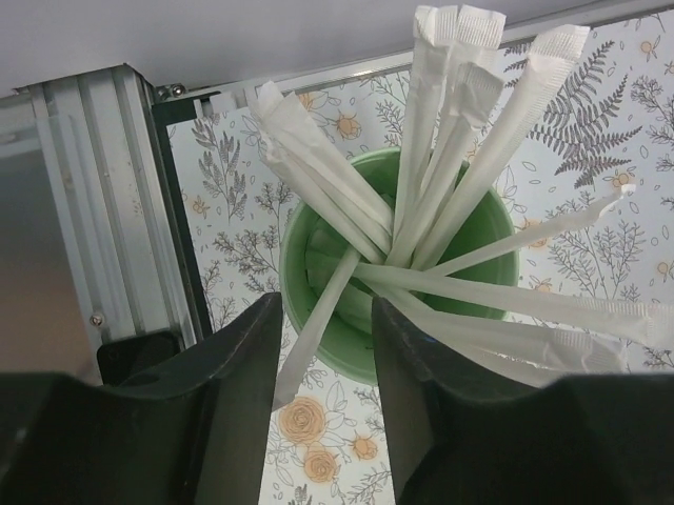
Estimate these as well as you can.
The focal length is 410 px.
### Which is at less depth: the point at (301, 469) or the point at (25, 41)? Reply in plain English.
I'd say the point at (25, 41).

### Does the gap between the lens and the point at (514, 49) exceed 70 cm?
No

### is the point at (268, 177) closer than 77 cm to the camera
Yes

### Guess how far the point at (18, 278) is from the lens. In cm, please. Reply in plain English.
About 34.1 cm.

### Quick check: how far is the point at (514, 49) from the point at (301, 469), in cm? Reply in plain English.
About 38.3 cm apart.

### What distance is the point at (630, 172) from the camera at, in cm? Reply in plain English.
32.8 cm, roughly.

### So how far away from us is the point at (339, 21) in this picture, in cm? Reply in plain English.
Roughly 31.0 cm from the viewpoint.

